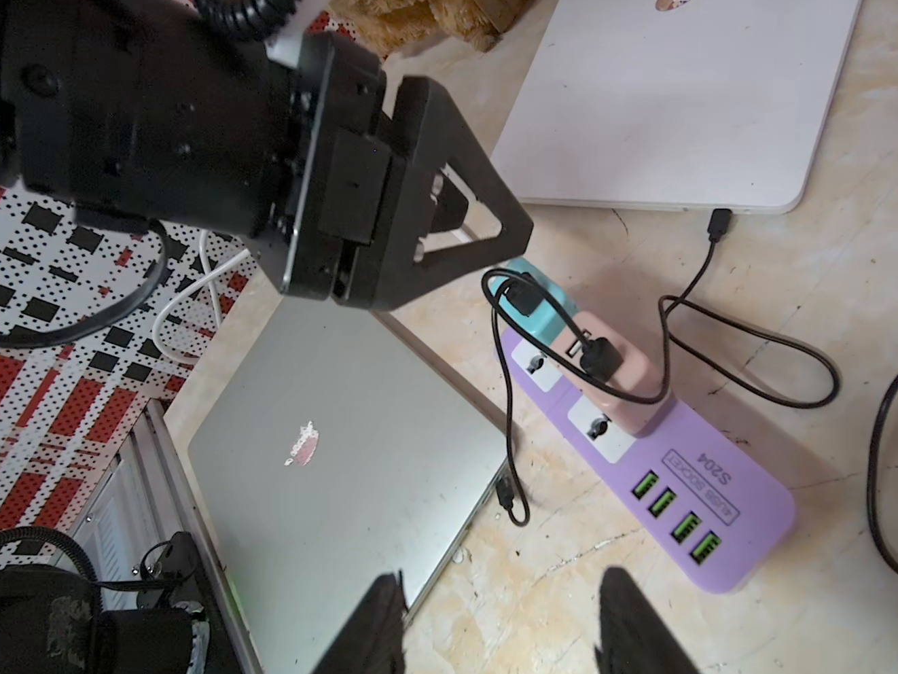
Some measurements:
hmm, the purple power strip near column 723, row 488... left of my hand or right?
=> right
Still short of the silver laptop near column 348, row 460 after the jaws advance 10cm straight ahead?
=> Yes
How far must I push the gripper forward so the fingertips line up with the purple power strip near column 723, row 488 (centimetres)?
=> 7.7
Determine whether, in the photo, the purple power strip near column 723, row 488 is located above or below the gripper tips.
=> Above
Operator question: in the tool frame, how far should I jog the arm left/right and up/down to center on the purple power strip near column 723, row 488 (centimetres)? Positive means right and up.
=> 9.0, -3.8
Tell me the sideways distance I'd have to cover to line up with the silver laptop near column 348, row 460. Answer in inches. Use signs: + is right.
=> -4.2
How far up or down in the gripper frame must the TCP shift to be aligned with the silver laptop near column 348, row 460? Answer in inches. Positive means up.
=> -4.8
